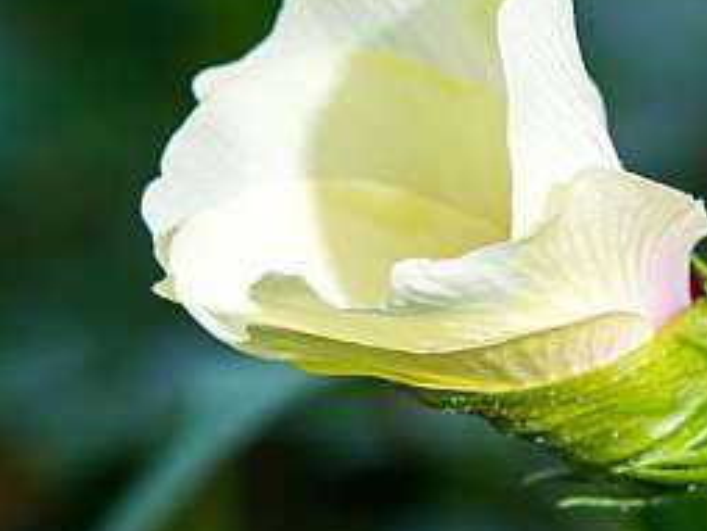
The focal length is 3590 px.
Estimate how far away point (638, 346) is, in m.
0.47
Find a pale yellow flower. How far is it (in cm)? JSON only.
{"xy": [421, 173], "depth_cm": 49.8}
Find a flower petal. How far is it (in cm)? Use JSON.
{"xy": [471, 293], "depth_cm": 44.5}
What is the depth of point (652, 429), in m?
0.48
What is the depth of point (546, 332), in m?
0.46
